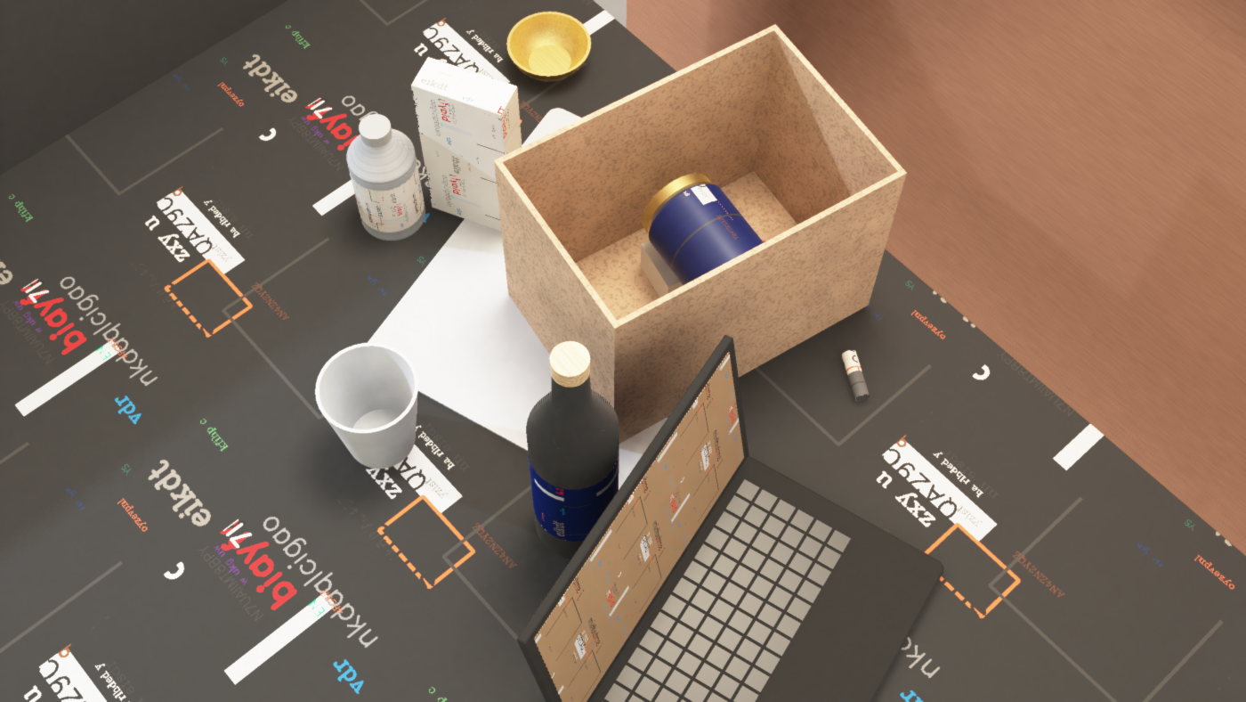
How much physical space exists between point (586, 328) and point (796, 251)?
0.637ft

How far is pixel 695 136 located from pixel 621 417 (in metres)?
0.290

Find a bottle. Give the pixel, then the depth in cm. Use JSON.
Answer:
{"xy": [571, 453], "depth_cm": 118.5}

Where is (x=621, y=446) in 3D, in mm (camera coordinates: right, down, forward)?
(-1, 91, 1414)

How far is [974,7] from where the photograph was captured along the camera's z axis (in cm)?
164.2

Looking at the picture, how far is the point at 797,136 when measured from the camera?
4.739 feet

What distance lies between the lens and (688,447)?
1.253 metres

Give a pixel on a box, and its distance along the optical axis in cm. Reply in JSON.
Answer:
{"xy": [465, 137], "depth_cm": 141.7}

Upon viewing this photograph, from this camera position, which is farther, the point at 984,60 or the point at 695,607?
the point at 984,60

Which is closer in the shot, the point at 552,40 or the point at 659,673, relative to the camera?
the point at 659,673

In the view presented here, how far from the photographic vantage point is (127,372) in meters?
1.451

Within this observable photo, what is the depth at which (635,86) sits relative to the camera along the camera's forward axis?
1.635 metres

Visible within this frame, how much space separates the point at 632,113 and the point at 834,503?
40.3 centimetres

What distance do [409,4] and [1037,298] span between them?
84.9 centimetres

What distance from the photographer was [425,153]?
4.814 ft

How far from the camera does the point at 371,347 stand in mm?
1355

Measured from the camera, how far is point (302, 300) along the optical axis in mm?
1494

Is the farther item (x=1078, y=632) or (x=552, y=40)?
(x=552, y=40)

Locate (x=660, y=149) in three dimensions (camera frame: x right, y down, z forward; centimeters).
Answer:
(3.6, -19.3, 143.5)
